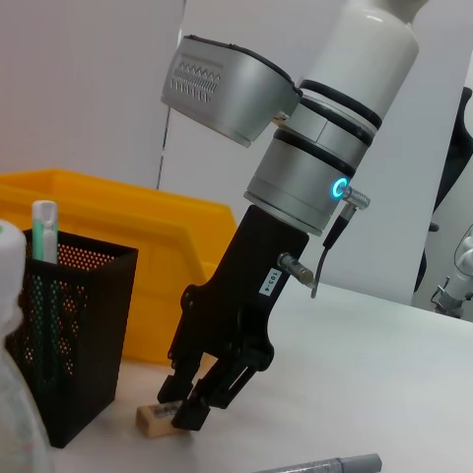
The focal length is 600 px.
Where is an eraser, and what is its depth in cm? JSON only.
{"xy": [161, 419], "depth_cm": 38.1}
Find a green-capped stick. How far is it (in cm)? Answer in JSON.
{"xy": [44, 237], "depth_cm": 38.1}
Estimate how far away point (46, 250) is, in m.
0.382
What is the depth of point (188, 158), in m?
0.874
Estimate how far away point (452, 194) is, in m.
2.404
